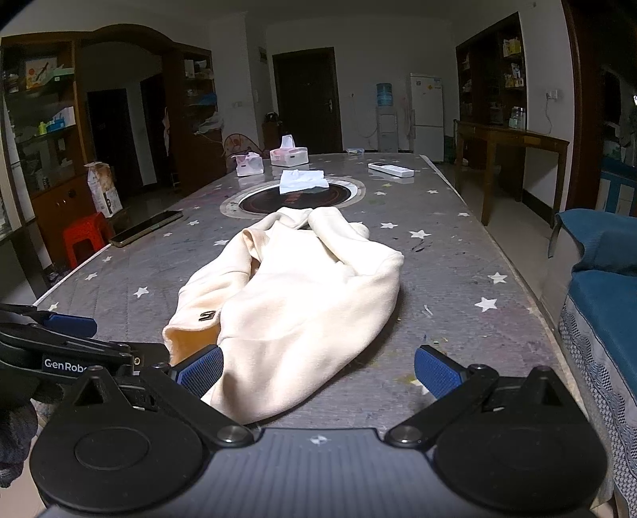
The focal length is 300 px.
The Euclidean distance from the garment located at (x=302, y=294) to the surface at (x=112, y=283) measures 31 centimetres.
Seen from the camera, the garment located at (x=302, y=294) lies at a depth of 21 centimetres.
Measured from the camera, the surface at (x=526, y=192) is 235 centimetres away.
The direct distance between the surface at (x=226, y=210) and the surface at (x=347, y=30) works out to 487 centimetres.
Of the pair the surface at (x=383, y=116) and the surface at (x=226, y=210), the one farther out is the surface at (x=383, y=116).
In camera coordinates, the surface at (x=112, y=283) has a depth of 35 centimetres.
In terms of distance to the camera, between the surface at (x=198, y=283) and the surface at (x=444, y=329) the larger belongs to the surface at (x=198, y=283).
The depth at the surface at (x=347, y=30) is 353 centimetres.
